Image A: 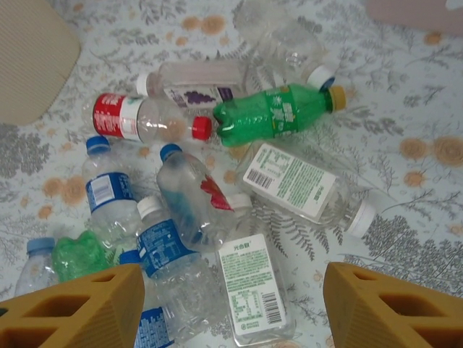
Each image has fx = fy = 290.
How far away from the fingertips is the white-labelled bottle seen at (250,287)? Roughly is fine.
22 centimetres.
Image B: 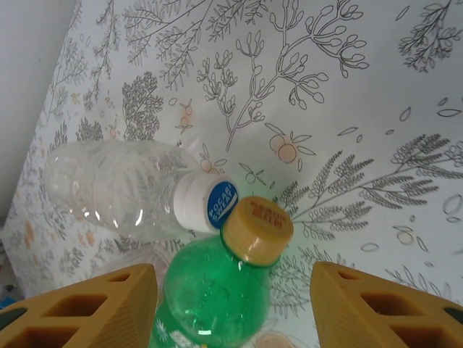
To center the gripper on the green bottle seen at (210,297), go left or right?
Left.
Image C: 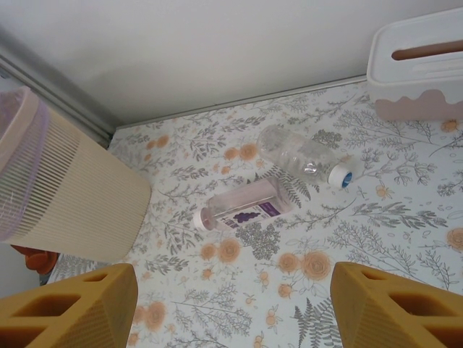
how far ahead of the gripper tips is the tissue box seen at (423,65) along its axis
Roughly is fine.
32 centimetres.
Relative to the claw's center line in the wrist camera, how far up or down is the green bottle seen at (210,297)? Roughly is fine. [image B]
Down 4 centimetres.
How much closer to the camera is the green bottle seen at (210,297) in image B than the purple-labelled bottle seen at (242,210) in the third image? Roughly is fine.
30 centimetres.
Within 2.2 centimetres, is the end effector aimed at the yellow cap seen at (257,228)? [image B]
Yep.
